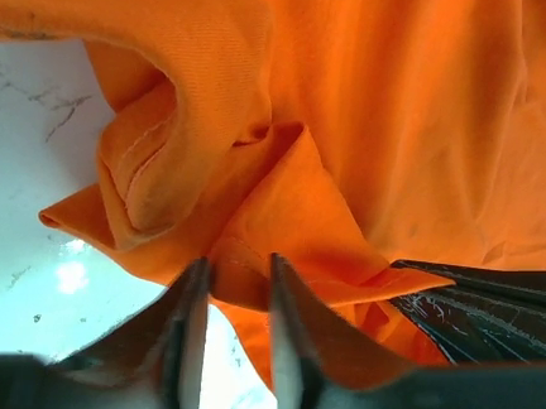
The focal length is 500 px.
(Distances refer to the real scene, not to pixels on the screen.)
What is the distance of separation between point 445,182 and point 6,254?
0.647 feet

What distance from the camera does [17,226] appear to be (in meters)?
0.134

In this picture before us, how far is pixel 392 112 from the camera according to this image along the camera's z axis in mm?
196

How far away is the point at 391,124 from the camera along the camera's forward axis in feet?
0.651

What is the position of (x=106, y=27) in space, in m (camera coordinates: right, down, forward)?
(-0.030, -0.032, 0.088)

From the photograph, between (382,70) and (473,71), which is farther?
(473,71)

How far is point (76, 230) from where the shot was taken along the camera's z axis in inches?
4.96

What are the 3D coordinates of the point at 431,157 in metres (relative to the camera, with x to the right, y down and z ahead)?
(0.073, -0.022, 0.234)

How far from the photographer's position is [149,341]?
0.083 meters

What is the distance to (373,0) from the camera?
17.5cm

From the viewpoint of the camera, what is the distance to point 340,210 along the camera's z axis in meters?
0.170

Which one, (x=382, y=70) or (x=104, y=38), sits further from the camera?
(x=382, y=70)

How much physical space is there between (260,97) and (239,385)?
0.135m

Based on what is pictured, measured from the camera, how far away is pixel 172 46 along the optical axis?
9.6 centimetres

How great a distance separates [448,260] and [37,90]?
8.99 inches

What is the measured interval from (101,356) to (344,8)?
0.137m

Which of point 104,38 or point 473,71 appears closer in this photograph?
point 104,38

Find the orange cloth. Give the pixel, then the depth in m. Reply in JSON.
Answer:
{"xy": [437, 90], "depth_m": 0.217}
